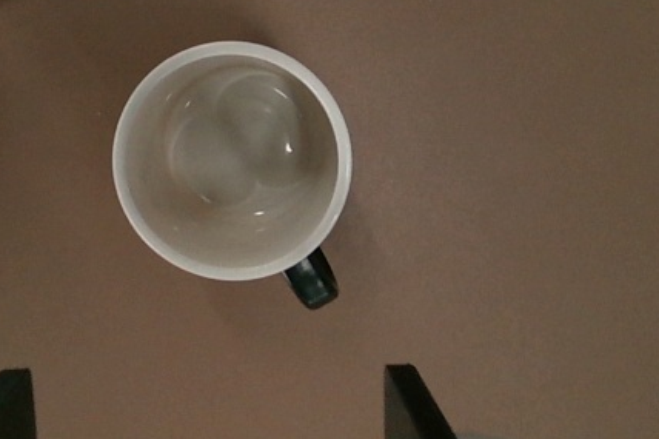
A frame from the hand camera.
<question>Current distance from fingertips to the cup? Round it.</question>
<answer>About 0.17 m straight-line.</answer>
